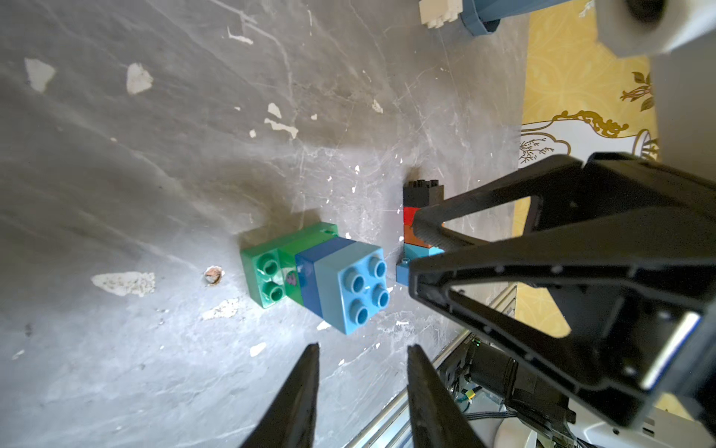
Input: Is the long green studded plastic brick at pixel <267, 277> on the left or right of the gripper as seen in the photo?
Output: Hmm, left.
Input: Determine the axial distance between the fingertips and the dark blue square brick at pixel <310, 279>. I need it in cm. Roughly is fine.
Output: 4cm more.
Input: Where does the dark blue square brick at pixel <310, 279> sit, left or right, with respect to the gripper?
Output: Pretty sure it's left.
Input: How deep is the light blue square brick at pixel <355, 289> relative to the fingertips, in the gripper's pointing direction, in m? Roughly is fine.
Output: Estimated 0.03m.
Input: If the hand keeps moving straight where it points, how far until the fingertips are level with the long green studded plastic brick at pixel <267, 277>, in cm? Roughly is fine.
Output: Close to 5cm.
